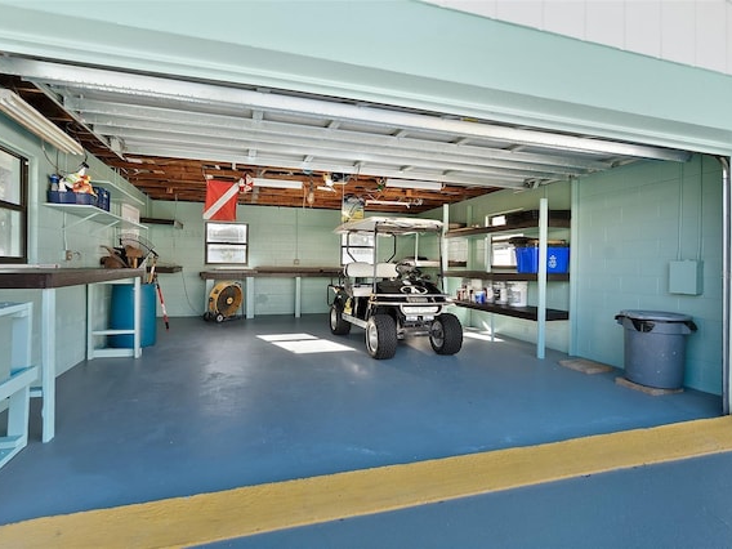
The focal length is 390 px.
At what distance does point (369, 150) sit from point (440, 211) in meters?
5.73

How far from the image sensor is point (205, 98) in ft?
9.10

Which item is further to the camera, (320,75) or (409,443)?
(409,443)

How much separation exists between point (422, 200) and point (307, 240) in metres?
3.23

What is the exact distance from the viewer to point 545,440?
2.90 metres

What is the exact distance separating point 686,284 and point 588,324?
1.48 meters

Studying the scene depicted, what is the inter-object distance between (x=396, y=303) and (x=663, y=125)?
134 inches

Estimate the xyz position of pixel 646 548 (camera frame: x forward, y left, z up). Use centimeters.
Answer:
(179, -127, -124)

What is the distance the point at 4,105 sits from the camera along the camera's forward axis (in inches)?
103

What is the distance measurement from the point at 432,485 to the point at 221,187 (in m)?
5.75

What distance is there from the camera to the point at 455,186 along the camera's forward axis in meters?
7.40

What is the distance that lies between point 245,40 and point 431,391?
3.37 metres

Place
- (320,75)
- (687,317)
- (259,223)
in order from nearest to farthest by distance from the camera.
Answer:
(320,75)
(687,317)
(259,223)

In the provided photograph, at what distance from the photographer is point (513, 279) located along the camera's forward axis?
6.08 metres

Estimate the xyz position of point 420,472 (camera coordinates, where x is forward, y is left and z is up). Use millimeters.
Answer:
(2349, -329, -1200)

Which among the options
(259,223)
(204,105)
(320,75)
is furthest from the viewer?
(259,223)

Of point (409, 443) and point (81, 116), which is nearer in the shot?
point (409, 443)

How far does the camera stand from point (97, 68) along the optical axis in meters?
2.59

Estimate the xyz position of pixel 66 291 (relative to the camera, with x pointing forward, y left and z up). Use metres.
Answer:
(4.29, 3.42, -0.20)

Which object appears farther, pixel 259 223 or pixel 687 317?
pixel 259 223

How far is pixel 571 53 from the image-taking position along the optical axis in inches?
97.1

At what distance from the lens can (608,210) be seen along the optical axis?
206 inches

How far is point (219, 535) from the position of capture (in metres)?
1.76
